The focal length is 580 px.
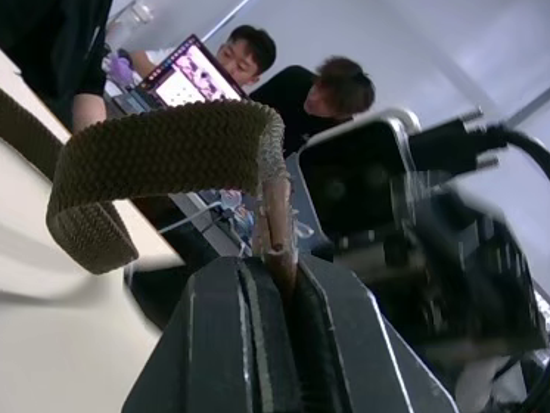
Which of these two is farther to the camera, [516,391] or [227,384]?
[516,391]

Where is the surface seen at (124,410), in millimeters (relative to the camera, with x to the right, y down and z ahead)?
(-17, 23, 63)

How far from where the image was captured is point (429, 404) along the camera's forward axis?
6.3 cm

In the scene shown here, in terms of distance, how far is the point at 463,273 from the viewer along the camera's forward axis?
20.4cm

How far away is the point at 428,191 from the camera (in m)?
0.223

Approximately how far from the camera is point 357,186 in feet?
0.787

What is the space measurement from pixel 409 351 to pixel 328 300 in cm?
1.1

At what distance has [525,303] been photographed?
20.3 centimetres

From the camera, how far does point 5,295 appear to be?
29.0cm

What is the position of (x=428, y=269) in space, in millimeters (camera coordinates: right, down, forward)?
(54, 23, 209)

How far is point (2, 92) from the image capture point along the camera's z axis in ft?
1.409

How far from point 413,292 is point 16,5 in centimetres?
87.6

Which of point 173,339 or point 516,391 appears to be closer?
point 173,339

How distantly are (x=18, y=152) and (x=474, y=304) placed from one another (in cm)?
37.2

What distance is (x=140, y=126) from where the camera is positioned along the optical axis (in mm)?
106

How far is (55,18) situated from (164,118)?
3.051 feet

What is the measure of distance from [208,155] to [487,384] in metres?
0.171

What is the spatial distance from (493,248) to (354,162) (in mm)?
63

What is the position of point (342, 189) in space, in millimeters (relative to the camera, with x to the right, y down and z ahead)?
(27, -6, 242)

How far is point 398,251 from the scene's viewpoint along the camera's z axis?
0.695ft
